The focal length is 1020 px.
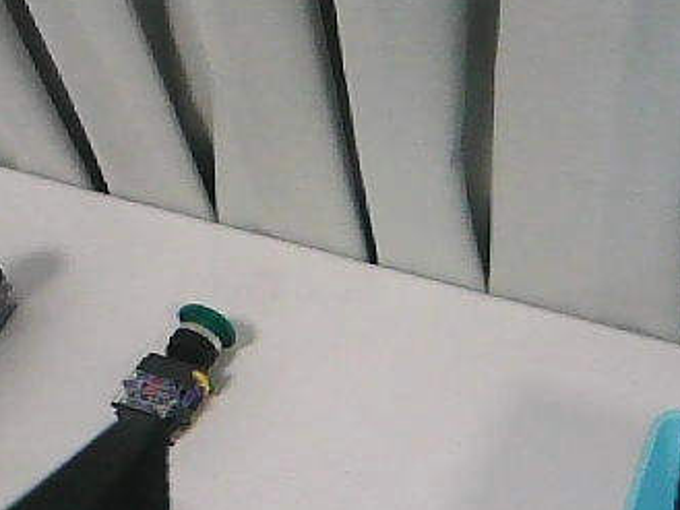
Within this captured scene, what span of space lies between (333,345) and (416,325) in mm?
53

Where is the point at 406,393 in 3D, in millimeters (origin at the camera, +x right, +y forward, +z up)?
(39, 599, -82)

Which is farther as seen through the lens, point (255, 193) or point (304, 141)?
point (255, 193)

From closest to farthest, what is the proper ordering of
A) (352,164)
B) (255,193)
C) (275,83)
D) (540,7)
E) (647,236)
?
(540,7)
(647,236)
(275,83)
(352,164)
(255,193)

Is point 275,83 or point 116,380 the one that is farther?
point 116,380

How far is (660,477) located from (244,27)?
31.0cm

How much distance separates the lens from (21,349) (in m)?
0.655

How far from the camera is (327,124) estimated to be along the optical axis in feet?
1.952

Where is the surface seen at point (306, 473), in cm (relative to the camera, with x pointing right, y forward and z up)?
(-1.8, 56.7, -12.1)

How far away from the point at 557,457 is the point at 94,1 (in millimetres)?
366

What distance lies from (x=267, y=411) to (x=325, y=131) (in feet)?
0.551

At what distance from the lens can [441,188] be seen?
0.581 m

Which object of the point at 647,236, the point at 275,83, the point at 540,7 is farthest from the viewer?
the point at 275,83

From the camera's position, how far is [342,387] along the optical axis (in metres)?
0.608

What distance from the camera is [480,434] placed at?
57.3 centimetres

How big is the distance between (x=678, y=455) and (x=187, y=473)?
0.270m

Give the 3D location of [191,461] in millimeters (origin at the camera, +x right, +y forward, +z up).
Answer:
(-83, 582, -116)

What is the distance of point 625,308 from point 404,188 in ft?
0.492

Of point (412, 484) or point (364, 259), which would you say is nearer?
point (412, 484)

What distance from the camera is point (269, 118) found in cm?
60.1

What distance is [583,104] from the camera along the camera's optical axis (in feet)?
1.567

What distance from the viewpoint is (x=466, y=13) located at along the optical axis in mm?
494

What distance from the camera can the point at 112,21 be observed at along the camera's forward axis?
0.602 metres
